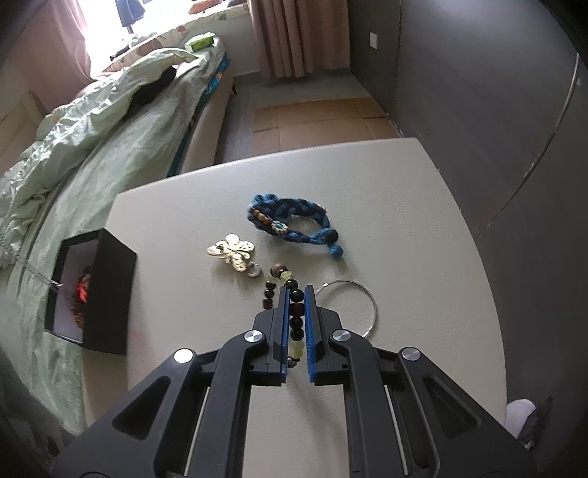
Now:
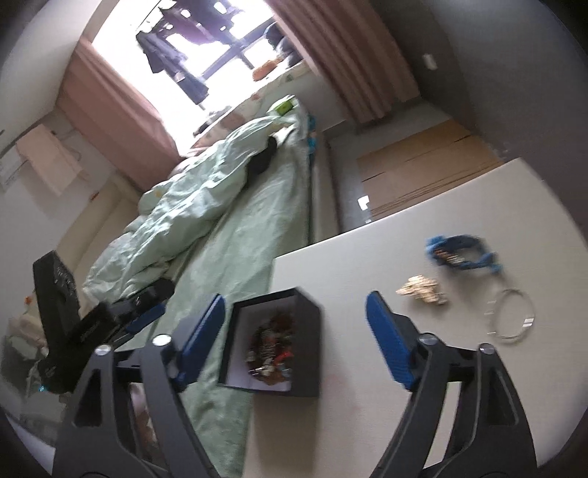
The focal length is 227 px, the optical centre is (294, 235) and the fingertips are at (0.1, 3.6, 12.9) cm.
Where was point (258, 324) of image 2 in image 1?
[84, 267]
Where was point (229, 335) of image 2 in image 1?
[54, 276]
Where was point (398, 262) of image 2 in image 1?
[220, 217]
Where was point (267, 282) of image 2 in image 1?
[105, 220]
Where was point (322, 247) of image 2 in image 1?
[155, 188]
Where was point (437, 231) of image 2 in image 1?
[277, 190]
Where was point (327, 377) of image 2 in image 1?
[132, 334]
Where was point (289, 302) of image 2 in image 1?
[95, 245]
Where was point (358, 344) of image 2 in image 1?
[162, 303]
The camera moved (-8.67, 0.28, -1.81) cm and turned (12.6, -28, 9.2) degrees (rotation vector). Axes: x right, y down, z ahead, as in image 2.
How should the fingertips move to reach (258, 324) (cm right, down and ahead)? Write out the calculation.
In image 1: (84, 267)
Lens distortion: too large to triangulate
Depth ≈ 29.5 cm
Right of the camera ≈ -5.0 cm
Down from the camera ≈ 12.4 cm
Offset = (right, down, depth) − fingertips = (-5.0, 12.4, 29.5) − (0.1, 3.6, 12.9) = (-5.1, 8.8, 16.6) cm
Would closing now pinch that exact spot? no
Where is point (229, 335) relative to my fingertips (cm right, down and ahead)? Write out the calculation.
In image 1: (54, 276)
Lens distortion: too large to triangulate
Depth ≈ 25.7 cm
Right of the camera ≈ -8.2 cm
Down from the camera ≈ 12.6 cm
Offset = (right, down, depth) − fingertips = (-8.2, 12.6, 25.7) − (0.1, 3.6, 12.9) = (-8.3, 9.0, 12.8) cm
Would closing now pinch that exact spot? no
